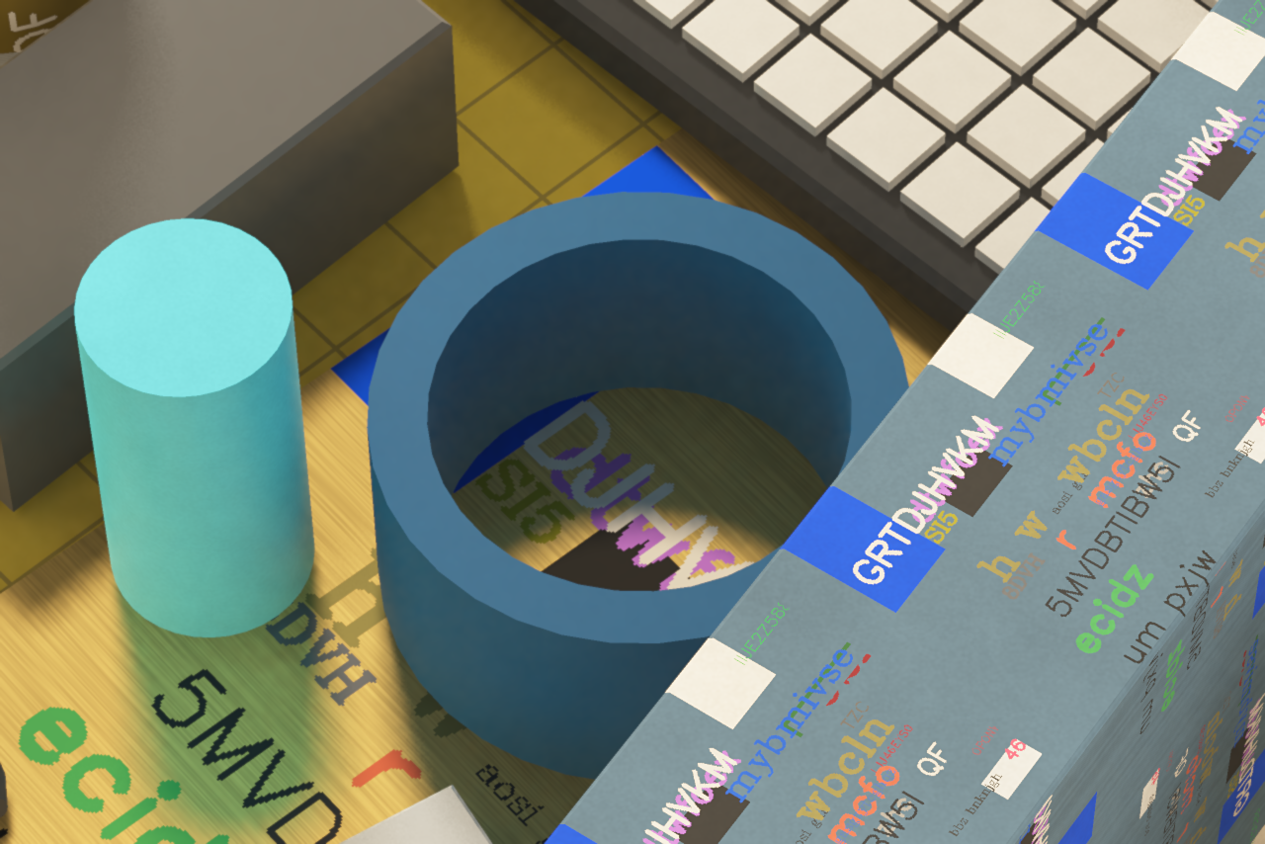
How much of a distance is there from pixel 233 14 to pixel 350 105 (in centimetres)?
3.0

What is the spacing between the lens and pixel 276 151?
1081mm

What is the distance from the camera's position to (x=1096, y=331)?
34.16 inches

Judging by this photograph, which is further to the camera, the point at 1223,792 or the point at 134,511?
the point at 134,511

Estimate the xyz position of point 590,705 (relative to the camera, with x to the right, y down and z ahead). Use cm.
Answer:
(-0.7, 5.0, 103.5)

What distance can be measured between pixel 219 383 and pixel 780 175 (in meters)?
0.15

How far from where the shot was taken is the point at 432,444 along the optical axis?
1060mm

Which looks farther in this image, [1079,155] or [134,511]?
[1079,155]

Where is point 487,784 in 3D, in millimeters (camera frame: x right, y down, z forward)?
(-26, 66, 1056)

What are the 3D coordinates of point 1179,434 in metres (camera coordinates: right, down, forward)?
(0.080, 0.002, 0.857)

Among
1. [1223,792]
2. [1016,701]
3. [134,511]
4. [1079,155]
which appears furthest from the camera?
[1079,155]

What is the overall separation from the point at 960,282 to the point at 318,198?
0.12 meters

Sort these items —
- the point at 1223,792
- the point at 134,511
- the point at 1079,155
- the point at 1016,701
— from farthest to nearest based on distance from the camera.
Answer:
the point at 1079,155
the point at 134,511
the point at 1223,792
the point at 1016,701

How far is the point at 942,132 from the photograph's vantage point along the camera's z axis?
3.661ft

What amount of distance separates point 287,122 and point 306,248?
1.38 inches

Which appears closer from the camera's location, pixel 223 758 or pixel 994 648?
pixel 994 648

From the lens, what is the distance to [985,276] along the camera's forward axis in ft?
3.61

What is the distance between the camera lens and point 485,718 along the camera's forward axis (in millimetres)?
1054

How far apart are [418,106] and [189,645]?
11.5 cm

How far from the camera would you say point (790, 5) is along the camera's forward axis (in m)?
1.14

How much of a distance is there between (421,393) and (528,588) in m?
0.05

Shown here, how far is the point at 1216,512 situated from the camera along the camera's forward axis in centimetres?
85.0

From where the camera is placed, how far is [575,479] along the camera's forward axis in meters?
1.09
